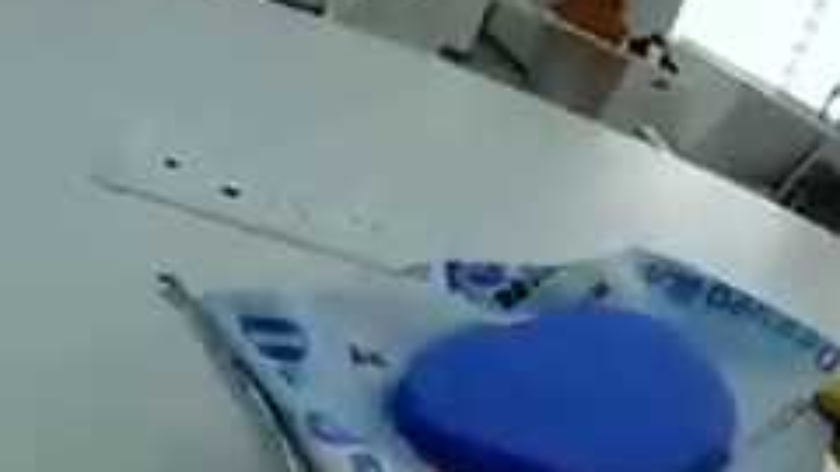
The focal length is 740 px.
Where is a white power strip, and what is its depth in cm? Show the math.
Pixel: (152, 169)
Edge pixels: (116, 157), (417, 252)
Span in pixels = sqrt((417 - 116)^2 + (252 - 157)^2) = 316 px
True span: about 16.5 cm
Depth = focal length * true span / span in pixels = 740 * 16.5 / 316 = 38.6 cm
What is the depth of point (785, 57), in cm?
338.5
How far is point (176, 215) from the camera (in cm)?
32.9
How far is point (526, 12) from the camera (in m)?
3.50
